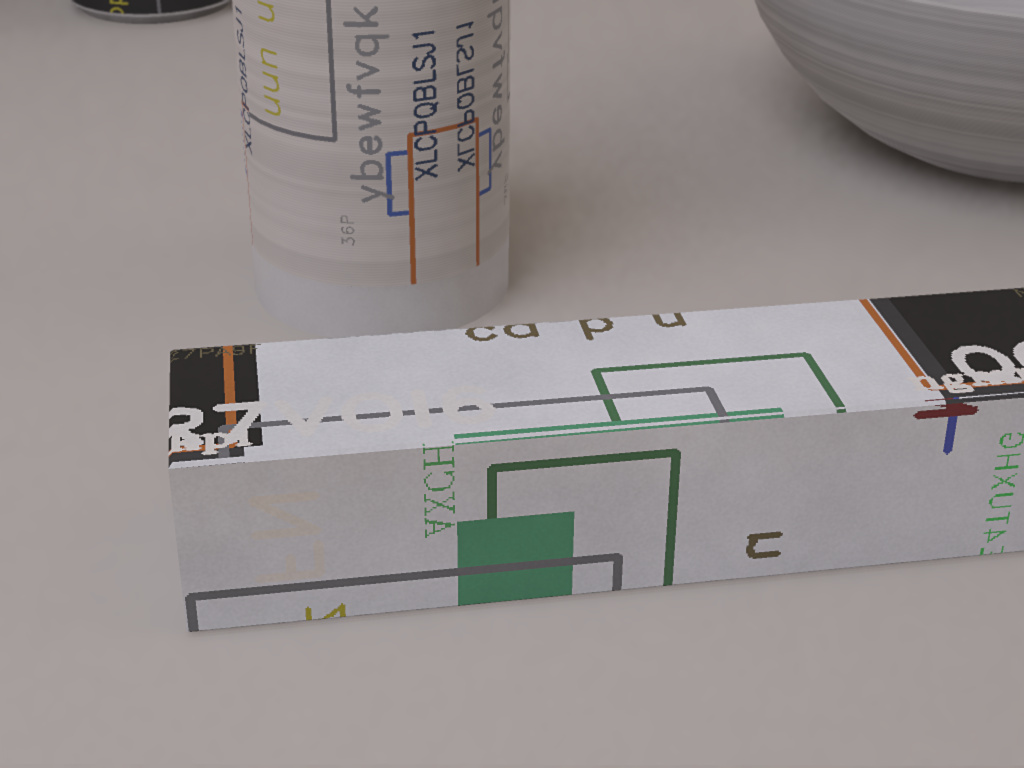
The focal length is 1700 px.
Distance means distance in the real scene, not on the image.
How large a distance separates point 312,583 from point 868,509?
108 millimetres

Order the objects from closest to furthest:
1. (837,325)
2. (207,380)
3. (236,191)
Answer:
(207,380)
(837,325)
(236,191)

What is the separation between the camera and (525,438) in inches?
12.20

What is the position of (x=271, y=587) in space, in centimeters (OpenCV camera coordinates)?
(-4.5, 3.8, 31.7)

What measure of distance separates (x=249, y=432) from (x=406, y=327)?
113mm

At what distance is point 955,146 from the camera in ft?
1.578

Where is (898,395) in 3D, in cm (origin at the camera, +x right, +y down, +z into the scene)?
(7.3, 0.2, 32.3)

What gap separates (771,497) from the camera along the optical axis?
1.069ft

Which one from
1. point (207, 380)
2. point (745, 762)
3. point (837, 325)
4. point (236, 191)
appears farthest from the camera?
point (236, 191)

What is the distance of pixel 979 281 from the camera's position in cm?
45.0

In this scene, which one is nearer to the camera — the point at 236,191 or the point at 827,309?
the point at 827,309

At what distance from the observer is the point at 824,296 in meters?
0.442

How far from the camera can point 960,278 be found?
45.2 centimetres

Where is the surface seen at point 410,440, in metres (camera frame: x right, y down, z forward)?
(-0.018, 0.010, 0.308)

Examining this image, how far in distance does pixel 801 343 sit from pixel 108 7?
14.86 inches

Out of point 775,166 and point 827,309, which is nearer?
point 827,309

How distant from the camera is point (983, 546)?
1.117ft

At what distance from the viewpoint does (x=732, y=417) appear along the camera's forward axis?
31.6 cm

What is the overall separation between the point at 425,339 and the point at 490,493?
0.137ft

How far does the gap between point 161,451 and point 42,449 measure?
0.087ft

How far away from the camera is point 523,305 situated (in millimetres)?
437

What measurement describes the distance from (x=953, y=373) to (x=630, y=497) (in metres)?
0.068
